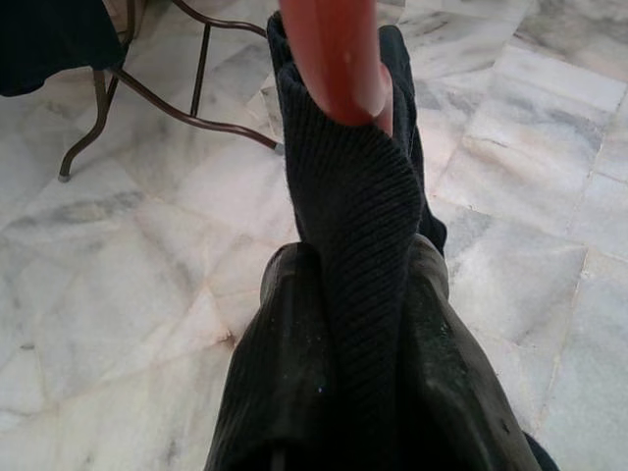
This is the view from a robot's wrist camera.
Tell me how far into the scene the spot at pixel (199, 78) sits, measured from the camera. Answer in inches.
38.4
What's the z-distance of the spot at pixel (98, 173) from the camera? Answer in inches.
41.4
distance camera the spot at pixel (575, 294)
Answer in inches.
28.0
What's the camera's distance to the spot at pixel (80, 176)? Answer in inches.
41.7
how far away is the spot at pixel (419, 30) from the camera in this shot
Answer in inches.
45.2
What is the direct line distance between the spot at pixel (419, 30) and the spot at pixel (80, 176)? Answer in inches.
41.0
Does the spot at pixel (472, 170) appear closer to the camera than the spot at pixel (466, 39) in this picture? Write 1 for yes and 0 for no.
1
